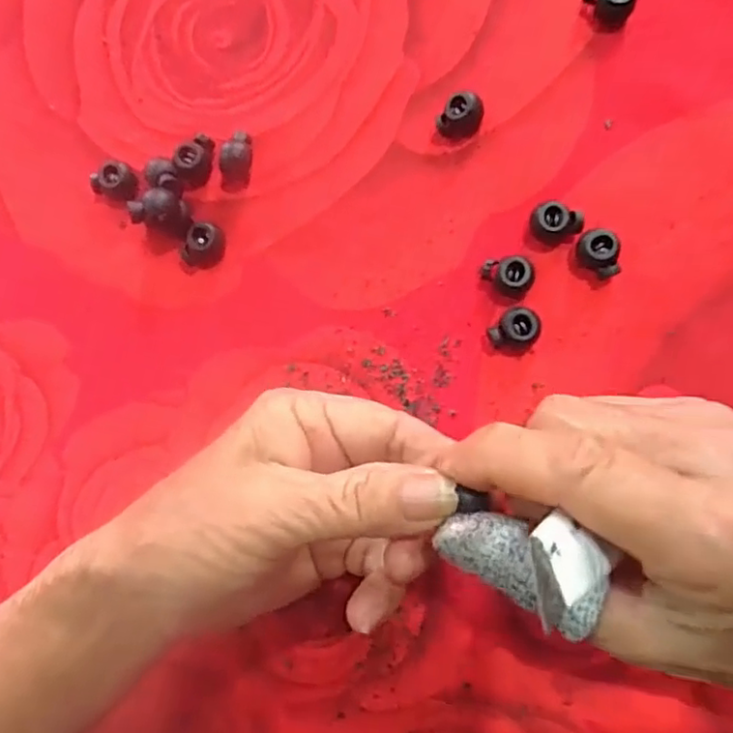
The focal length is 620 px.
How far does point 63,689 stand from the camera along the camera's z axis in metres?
0.205

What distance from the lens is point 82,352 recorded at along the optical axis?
0.867 feet

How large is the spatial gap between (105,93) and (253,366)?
139 mm

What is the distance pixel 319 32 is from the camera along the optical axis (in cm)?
26.6

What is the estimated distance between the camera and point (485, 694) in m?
0.221

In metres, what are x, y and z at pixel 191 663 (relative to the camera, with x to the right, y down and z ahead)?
(-0.068, 0.116, 0.242)

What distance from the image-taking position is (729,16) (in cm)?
24.4

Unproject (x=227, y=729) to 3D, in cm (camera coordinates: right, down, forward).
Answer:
(-5.4, 14.0, 23.9)

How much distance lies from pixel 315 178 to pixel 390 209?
0.035 meters

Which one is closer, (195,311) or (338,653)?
(338,653)

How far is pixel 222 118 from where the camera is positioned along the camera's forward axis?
26.6cm

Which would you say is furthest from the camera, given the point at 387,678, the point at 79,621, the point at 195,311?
the point at 195,311

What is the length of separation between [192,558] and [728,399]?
0.645 ft

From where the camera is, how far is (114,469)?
25.4cm

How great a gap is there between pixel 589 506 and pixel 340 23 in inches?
8.84

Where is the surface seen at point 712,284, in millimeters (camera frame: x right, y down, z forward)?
(131, -31, 235)

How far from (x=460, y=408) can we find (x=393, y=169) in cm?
10.3

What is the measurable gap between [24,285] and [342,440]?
166mm

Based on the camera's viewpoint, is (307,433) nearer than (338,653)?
Yes

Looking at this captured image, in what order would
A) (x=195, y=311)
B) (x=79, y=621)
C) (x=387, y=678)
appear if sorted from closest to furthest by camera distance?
(x=79, y=621)
(x=387, y=678)
(x=195, y=311)

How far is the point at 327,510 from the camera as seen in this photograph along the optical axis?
0.588 feet

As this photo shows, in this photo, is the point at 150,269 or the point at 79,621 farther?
the point at 150,269

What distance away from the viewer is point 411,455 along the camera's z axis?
20.2cm
